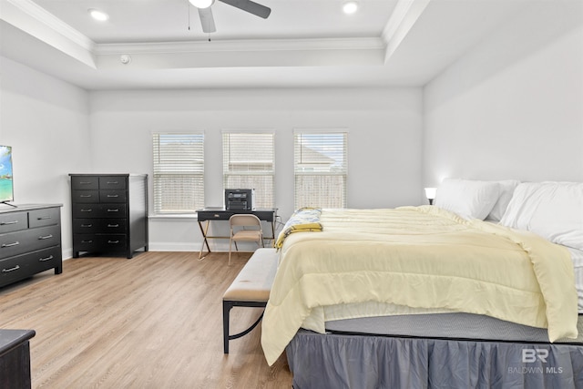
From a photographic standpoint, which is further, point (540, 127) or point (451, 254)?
point (540, 127)

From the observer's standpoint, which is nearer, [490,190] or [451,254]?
[451,254]

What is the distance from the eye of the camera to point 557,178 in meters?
2.35

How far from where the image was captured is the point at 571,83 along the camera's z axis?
2213 mm

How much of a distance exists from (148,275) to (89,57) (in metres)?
2.86

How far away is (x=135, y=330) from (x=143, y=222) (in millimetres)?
2864

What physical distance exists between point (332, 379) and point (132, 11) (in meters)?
3.80

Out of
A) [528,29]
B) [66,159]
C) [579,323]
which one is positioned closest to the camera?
[579,323]

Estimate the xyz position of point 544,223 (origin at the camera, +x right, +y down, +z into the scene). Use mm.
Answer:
(1566, 181, 1964)

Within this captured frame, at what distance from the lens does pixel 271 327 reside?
1.76 meters

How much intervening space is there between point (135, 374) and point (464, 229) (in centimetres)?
241

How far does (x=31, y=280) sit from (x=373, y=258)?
4.02 metres

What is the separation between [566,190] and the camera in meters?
1.98

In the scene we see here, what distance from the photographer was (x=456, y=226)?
8.17ft

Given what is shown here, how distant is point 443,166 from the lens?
4254 mm

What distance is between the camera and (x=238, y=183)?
5133mm

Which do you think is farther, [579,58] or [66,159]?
[66,159]

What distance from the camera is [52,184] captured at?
444cm

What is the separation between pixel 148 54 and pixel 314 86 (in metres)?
2.33

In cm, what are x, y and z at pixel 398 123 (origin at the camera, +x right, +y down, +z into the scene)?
(168, -111, 497)

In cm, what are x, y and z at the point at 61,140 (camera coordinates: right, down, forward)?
(-333, -78, 459)

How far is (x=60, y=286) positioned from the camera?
11.4ft

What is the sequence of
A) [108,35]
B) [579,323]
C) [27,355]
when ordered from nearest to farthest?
[27,355]
[579,323]
[108,35]
